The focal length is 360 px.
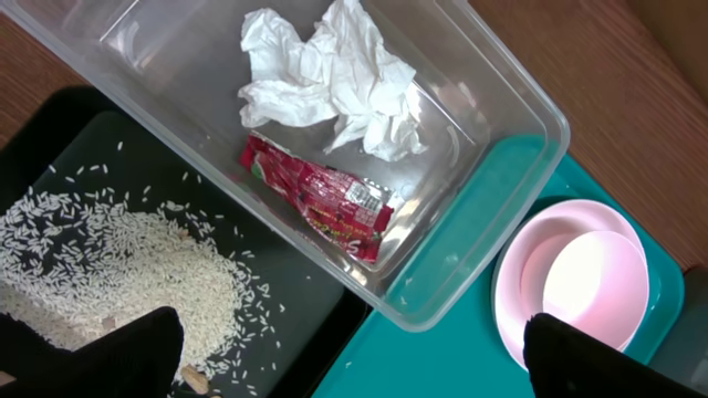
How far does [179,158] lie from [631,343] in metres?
0.51

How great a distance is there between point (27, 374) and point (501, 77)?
41.6 centimetres

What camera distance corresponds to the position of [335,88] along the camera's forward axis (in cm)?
26.0

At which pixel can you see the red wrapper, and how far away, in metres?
(321,199), 0.298 metres

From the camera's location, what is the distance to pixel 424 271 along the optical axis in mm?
340

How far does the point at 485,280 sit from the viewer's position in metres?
0.36

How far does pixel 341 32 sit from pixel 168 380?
0.25 metres

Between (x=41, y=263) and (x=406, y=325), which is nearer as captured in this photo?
(x=406, y=325)

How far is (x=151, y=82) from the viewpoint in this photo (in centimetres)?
27.8

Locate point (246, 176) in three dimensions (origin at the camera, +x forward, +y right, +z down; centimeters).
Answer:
(28.8, -8.8, -1.9)

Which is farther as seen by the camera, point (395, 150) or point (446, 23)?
point (395, 150)

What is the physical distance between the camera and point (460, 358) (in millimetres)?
358

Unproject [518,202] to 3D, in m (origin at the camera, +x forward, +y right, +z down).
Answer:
(0.251, 0.114, 0.002)

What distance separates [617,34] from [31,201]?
569 millimetres

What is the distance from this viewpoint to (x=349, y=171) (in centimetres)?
31.3

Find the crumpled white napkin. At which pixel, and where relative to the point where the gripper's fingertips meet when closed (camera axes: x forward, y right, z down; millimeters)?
[331, 82], offset (167, -17, -120)

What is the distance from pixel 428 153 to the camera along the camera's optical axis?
334 mm

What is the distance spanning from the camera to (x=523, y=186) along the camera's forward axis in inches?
10.19

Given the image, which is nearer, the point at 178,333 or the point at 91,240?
the point at 178,333
